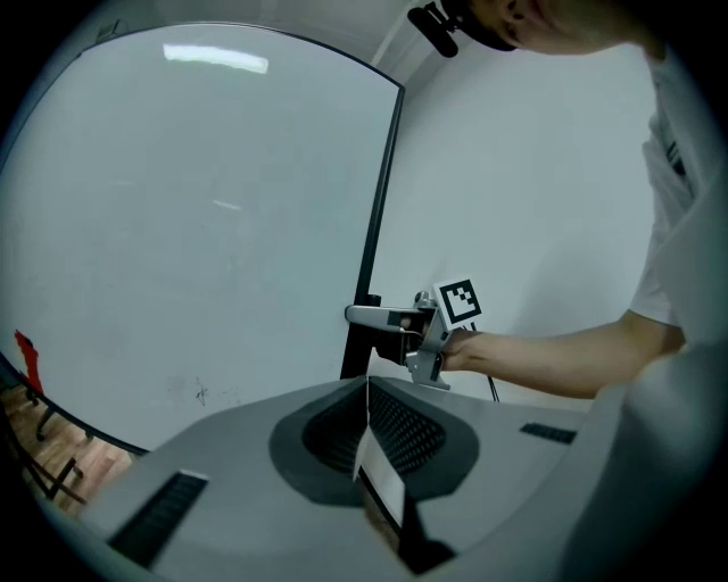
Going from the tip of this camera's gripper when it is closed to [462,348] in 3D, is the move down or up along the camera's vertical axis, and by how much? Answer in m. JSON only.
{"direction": "down", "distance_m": 0.036}

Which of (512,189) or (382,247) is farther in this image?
(382,247)

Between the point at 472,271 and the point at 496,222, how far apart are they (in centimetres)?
22.9

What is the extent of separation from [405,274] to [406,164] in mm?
987

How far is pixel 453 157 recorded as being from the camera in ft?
2.635

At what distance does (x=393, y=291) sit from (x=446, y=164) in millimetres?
874

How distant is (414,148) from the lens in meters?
1.158

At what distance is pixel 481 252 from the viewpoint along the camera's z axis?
2.039 feet

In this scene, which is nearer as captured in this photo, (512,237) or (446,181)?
(512,237)

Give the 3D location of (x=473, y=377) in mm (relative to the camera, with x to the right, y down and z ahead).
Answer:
(415, 334, 553)

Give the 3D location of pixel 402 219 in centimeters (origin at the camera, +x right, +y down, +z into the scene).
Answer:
(25.9, -50.7, 115.3)

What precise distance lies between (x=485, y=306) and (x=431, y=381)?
0.510 metres

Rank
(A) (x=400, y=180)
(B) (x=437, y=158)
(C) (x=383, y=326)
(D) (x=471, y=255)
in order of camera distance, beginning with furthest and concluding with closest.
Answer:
(A) (x=400, y=180), (B) (x=437, y=158), (D) (x=471, y=255), (C) (x=383, y=326)

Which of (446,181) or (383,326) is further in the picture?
(446,181)

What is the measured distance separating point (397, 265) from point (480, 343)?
91.1 cm

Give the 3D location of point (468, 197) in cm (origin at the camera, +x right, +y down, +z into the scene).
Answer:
(50.2, -46.1, 70.7)

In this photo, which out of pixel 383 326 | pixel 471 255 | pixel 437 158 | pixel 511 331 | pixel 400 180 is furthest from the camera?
pixel 400 180

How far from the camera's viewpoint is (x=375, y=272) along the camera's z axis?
4.327 feet

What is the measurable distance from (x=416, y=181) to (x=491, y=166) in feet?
1.877

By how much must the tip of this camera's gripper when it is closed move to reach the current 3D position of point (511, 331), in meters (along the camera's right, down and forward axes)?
(0.488, 0.084, 0.364)

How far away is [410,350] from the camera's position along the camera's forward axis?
0.243 m

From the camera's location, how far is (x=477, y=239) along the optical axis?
64.7 cm

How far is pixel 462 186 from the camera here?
73.8 centimetres

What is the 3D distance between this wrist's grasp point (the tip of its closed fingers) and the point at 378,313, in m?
0.133

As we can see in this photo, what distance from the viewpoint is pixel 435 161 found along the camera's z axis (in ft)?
3.069

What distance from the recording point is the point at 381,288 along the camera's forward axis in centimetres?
120.8
